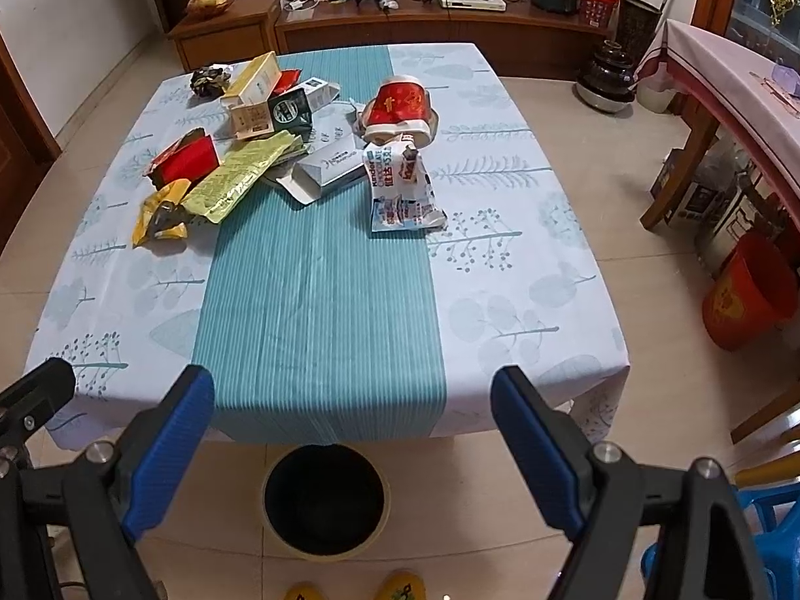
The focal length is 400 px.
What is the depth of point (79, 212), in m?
1.533
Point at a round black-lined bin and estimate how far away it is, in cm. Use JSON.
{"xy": [326, 502], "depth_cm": 75.9}
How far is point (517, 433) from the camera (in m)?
0.096
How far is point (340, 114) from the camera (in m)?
0.557
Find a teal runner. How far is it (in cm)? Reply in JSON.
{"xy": [319, 342], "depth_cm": 34.8}
